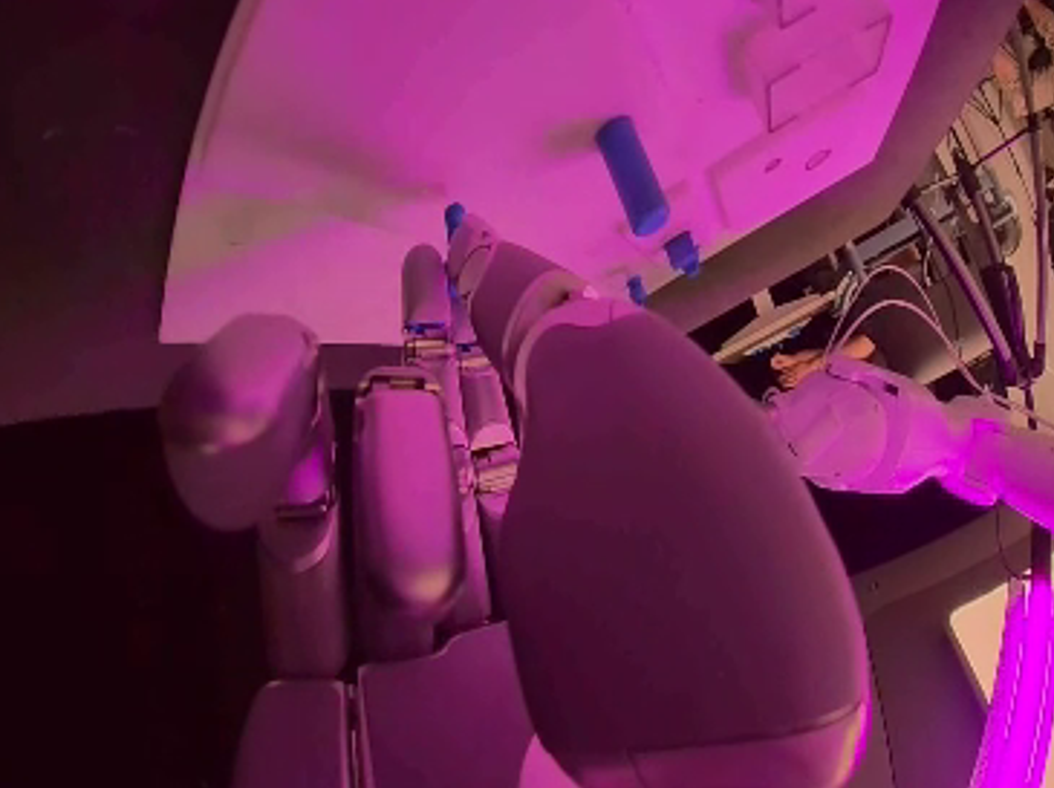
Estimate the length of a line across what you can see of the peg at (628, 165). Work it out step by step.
Physical span ~ 4.2 cm
Endpoints: (610, 122), (656, 231)
Span in the image = sqrt((656 - 610)**2 + (231 - 122)**2) = 118 px
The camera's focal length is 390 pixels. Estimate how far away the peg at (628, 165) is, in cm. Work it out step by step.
Distance = focal length * physical span / span in the image = 390 * 4.2 / 118 = 13.9 cm
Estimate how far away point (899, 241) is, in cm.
105.0
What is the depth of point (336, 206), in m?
0.138
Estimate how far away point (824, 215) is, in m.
0.398
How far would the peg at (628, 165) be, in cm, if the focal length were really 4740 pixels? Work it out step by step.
Distance = focal length * physical span / span in the image = 4740 * 4.2 / 118 = 168.7 cm
